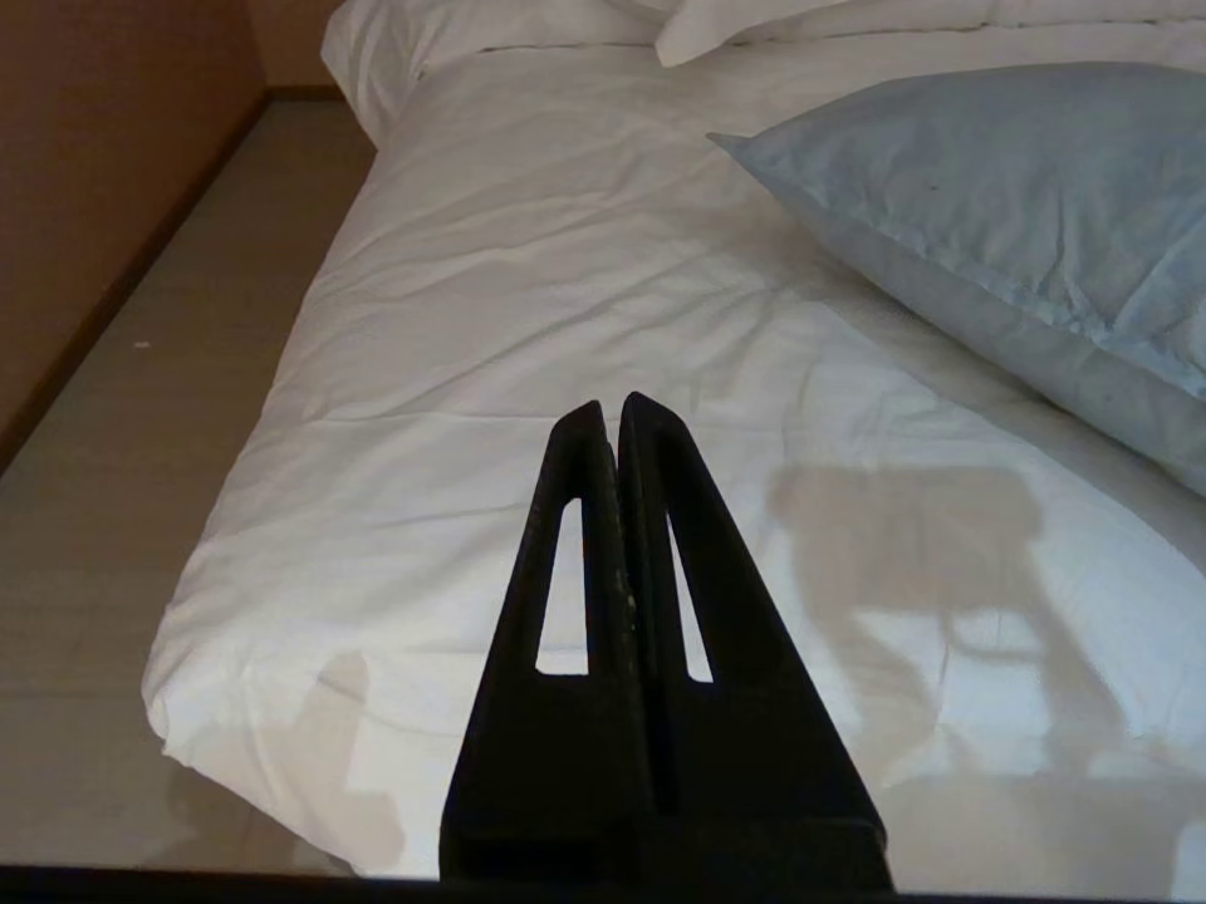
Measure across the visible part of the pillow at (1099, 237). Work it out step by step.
Actual span ≈ 19.9 cm
Edge pixels: (1014, 373), (1202, 76)
Span in pixels = √((1202 - 1014)² + (373 - 76)²) = 352 px
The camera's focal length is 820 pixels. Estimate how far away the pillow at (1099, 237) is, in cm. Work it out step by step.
Depth = focal length × actual span / span in pixels = 820 × 19.9 / 352 = 46.4 cm
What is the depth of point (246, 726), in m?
0.459
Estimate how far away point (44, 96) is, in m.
1.465
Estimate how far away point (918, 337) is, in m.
0.560
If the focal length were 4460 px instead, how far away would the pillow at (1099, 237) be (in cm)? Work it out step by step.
Depth = focal length × actual span / span in pixels = 4460 × 19.9 / 352 = 252.1 cm
